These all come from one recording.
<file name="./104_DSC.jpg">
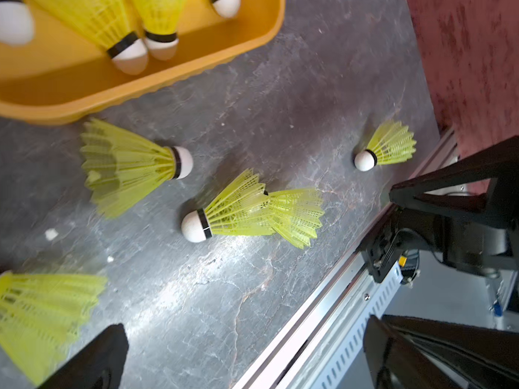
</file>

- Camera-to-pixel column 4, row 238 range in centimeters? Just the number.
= 15.9
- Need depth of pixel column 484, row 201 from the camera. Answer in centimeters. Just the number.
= 19.1
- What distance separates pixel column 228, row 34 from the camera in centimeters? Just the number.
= 25.7
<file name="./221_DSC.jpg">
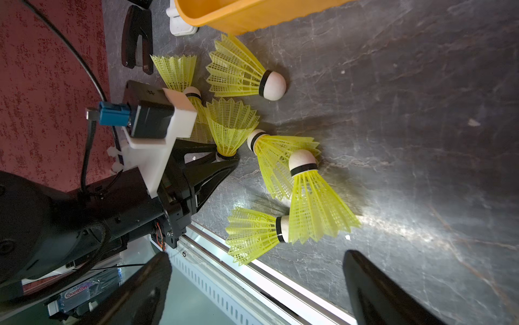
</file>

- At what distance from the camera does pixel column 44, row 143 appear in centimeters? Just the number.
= 48.8
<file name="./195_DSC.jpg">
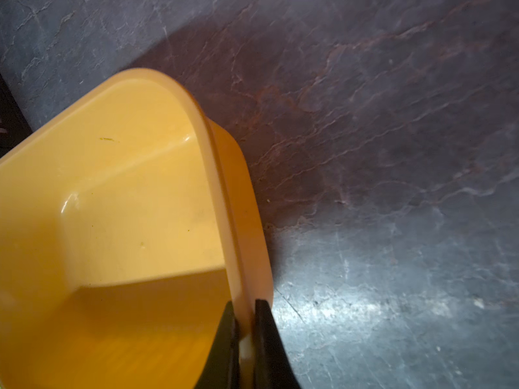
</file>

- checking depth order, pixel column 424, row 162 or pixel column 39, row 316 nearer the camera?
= pixel column 424, row 162
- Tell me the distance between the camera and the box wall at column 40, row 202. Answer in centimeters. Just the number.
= 19.6
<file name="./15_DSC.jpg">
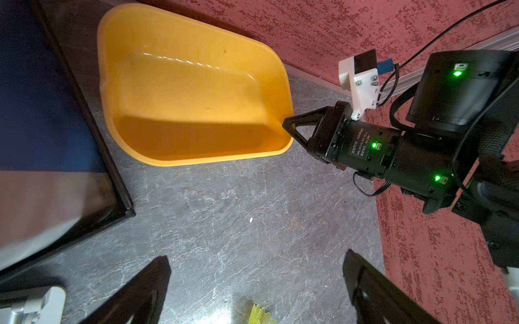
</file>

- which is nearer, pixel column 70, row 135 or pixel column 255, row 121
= pixel column 70, row 135
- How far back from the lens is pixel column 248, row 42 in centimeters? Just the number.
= 27.2
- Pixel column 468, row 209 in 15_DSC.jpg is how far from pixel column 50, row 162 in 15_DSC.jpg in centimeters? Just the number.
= 31.9
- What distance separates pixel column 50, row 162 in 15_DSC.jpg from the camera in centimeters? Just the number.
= 12.4
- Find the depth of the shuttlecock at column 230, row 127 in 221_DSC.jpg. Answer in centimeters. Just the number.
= 21.2
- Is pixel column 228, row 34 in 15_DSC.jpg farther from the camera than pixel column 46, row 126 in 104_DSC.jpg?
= yes
